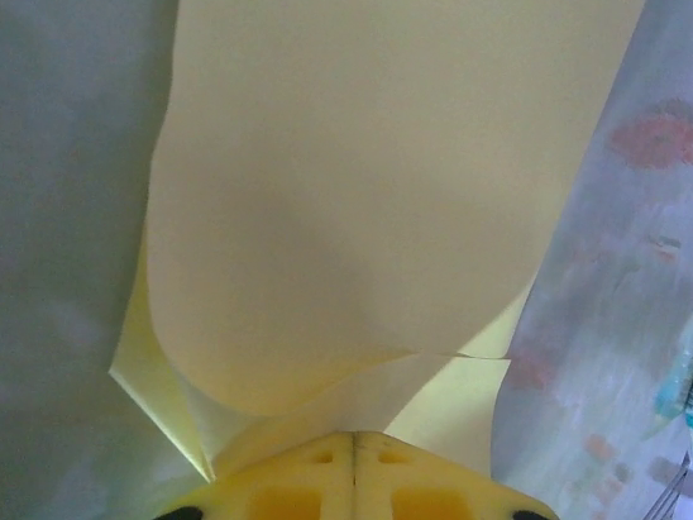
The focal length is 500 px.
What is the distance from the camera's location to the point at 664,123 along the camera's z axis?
0.182m

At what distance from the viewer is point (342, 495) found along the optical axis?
6.7 cm

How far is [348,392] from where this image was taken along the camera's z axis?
8.8 cm

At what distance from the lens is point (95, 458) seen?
5.9cm

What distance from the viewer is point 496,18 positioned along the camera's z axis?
92 mm

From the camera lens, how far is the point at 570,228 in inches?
5.66

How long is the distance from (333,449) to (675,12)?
0.175 m

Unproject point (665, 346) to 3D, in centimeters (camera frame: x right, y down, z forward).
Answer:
(19.2, 5.2, 29.4)

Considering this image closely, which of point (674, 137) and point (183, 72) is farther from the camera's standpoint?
point (674, 137)

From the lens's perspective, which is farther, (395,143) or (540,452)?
(540,452)

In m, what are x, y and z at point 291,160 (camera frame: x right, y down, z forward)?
(-0.007, -0.014, 0.068)

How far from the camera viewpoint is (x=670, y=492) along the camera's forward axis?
1.745ft

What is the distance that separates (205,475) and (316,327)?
2.7cm

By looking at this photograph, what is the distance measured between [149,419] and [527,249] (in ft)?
0.318

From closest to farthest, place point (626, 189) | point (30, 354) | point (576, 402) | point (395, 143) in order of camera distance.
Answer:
point (30, 354)
point (395, 143)
point (626, 189)
point (576, 402)

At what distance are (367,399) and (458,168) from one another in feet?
0.154

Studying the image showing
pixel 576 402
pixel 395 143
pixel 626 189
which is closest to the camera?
pixel 395 143

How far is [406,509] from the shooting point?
7.0 centimetres

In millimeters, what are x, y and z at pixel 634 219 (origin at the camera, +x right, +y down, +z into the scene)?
(108, -15, 185)

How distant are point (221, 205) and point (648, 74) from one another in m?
0.156

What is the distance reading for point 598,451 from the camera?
0.240 metres

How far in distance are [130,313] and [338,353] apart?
0.120 feet

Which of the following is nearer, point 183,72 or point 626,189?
point 183,72
